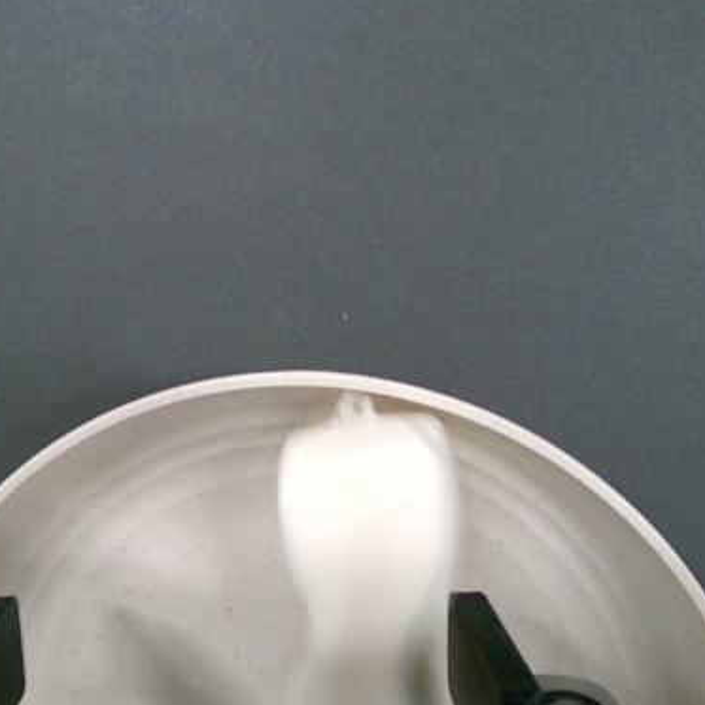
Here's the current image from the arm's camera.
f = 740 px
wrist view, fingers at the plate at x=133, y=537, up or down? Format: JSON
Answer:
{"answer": "up"}
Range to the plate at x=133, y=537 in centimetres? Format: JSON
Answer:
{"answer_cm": 18.4}
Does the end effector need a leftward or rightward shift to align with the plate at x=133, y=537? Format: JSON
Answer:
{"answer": "left"}
